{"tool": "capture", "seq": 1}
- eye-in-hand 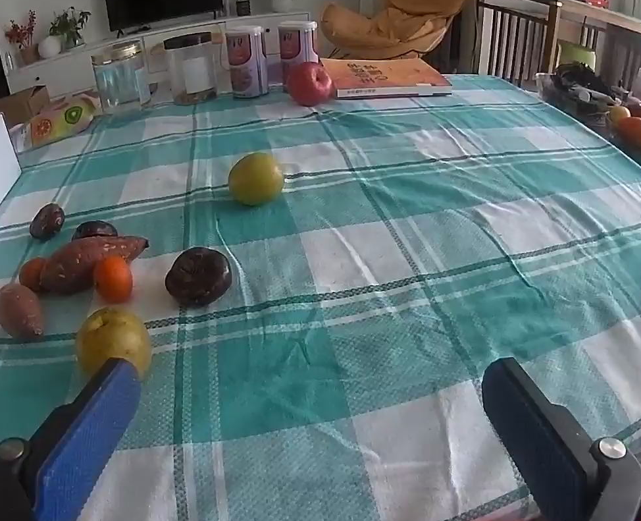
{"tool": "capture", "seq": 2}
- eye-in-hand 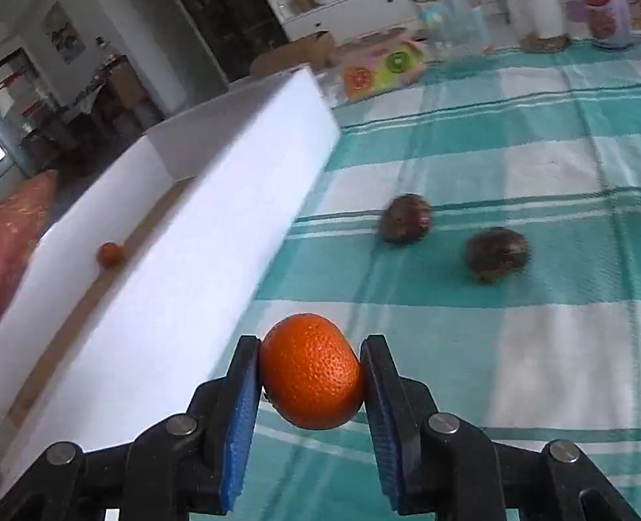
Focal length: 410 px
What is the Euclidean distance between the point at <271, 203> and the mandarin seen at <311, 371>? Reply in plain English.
Measured point to point, the point at <271, 203> and the mandarin seen at <311, 371> are 271 millimeters apart.
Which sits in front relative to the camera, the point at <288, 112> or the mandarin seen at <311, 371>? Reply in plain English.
Depth-wise, of the point at <288, 112> and the mandarin seen at <311, 371>, the nearer is the mandarin seen at <311, 371>.
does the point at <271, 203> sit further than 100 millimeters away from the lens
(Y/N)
Y.
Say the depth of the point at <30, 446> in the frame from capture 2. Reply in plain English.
From where the picture was taken, the point at <30, 446> in the frame from capture 2 is about 160 millimeters away.
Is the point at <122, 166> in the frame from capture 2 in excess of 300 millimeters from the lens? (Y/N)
Y.
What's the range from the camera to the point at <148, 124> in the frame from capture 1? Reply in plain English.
In camera coordinates, the point at <148, 124> in the frame from capture 1 has a depth of 566 millimeters.
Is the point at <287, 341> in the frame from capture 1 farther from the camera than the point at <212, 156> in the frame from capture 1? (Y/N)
N.
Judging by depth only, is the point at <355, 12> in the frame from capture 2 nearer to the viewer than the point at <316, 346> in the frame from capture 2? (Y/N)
N.
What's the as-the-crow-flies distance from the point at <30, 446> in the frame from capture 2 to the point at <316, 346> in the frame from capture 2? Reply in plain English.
The point at <316, 346> in the frame from capture 2 lies at a distance from the point at <30, 446> in the frame from capture 2 of about 182 millimeters.
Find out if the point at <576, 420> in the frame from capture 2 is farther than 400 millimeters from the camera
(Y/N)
N.
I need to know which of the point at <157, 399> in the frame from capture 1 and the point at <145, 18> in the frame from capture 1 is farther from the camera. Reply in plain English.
Comparing the point at <145, 18> in the frame from capture 1 and the point at <157, 399> in the frame from capture 1, the more distant object is the point at <145, 18> in the frame from capture 1.
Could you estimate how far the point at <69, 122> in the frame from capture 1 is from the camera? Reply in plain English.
From where the picture was taken, the point at <69, 122> in the frame from capture 1 is about 549 millimeters away.
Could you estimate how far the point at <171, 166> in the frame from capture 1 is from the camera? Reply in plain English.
By my estimate, the point at <171, 166> in the frame from capture 1 is 449 millimeters from the camera.
